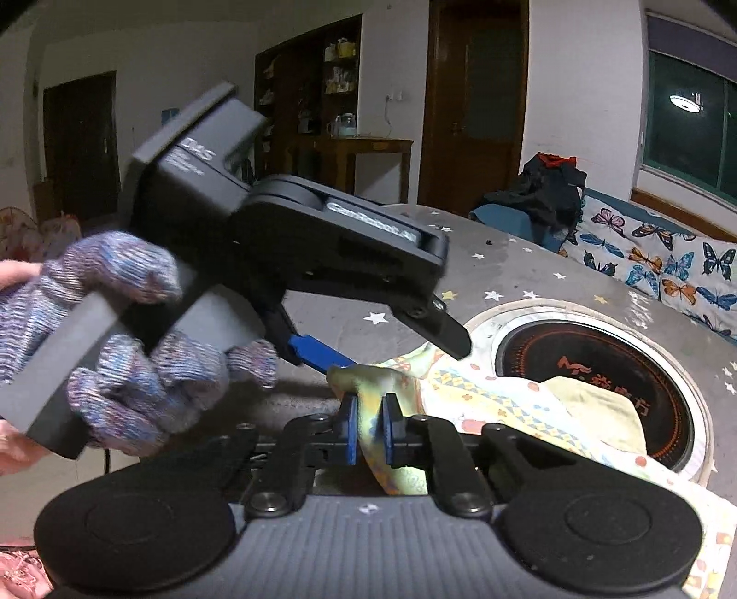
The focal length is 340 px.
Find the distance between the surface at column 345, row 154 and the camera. 230.1 centimeters
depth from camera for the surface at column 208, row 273 13.4 centimeters
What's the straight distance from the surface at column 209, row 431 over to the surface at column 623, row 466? 30.6 centimeters
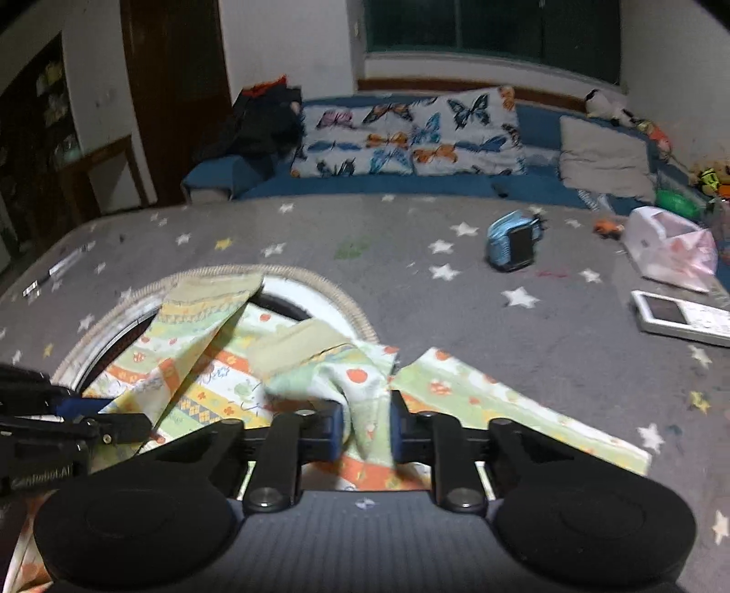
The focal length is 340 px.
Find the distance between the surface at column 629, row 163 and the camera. 133.1 centimeters
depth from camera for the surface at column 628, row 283 27.9 centimeters
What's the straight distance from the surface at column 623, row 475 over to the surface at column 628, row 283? 32.7 centimeters
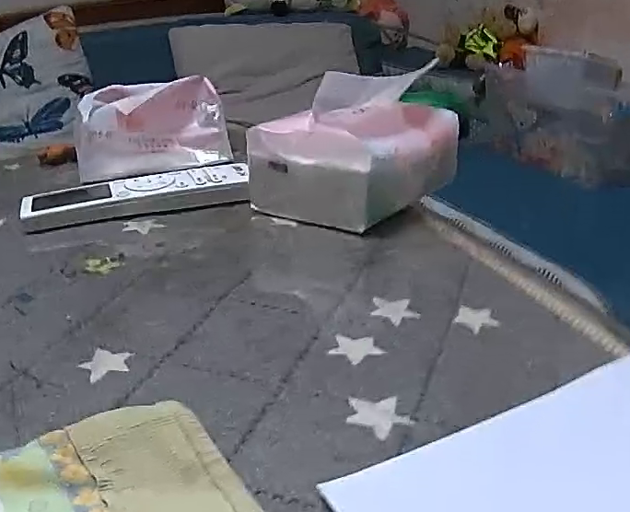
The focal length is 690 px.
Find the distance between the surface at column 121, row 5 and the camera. 236.8 centimeters
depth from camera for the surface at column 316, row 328 29.9 centimeters
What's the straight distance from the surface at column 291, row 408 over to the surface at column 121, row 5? 244.7 centimeters
